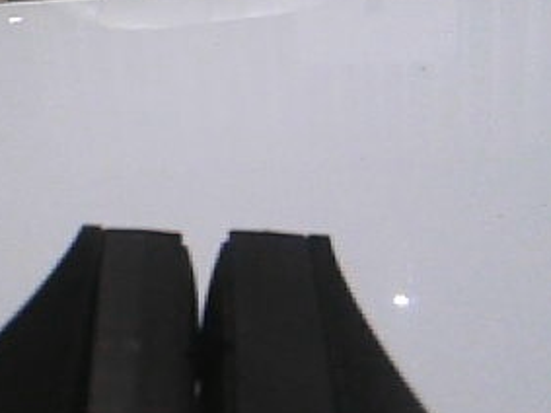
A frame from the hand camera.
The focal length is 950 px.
**Depth-wise, which is further back, the surface at (444,382) or the surface at (226,302)?**
My answer is the surface at (444,382).

**Which is farther out, the surface at (370,221) or the surface at (497,14)?**
The surface at (497,14) is deeper.

**Estimate the true distance between the surface at (30,129) and the surface at (444,382).**
Looks like 35.3 cm.

**Say which is more distant from the camera: the surface at (30,129) or the surface at (440,252).**
The surface at (30,129), by depth.

**Range to the surface at (540,129)?**
58.4 cm or so.

